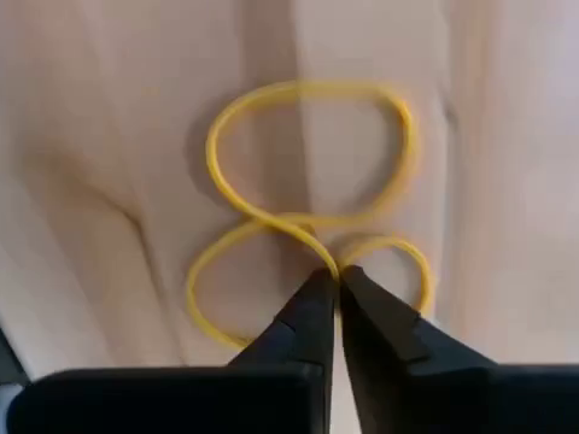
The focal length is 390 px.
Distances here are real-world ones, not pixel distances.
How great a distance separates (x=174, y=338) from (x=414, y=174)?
8.4 cm

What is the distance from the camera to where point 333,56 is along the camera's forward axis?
8.5cm

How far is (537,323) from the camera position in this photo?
117mm

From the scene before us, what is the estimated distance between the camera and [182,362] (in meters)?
0.123

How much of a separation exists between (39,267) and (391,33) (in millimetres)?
107

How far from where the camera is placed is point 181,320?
0.379 feet

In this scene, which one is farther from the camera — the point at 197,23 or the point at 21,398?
the point at 197,23

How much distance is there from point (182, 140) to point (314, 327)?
5.3 cm

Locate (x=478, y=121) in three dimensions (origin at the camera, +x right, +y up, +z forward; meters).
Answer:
(0.045, 0.023, 0.091)

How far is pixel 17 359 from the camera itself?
4.83 inches

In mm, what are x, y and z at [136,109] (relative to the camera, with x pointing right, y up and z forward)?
(-34, 24, 90)

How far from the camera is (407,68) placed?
0.281 feet

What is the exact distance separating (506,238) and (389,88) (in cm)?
5.3

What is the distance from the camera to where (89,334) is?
11.8 centimetres

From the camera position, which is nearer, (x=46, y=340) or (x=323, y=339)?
(x=323, y=339)

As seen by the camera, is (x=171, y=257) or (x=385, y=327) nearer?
(x=385, y=327)

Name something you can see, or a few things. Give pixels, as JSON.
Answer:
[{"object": "yellow rubber band", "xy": [308, 223]}]

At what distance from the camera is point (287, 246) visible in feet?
0.344
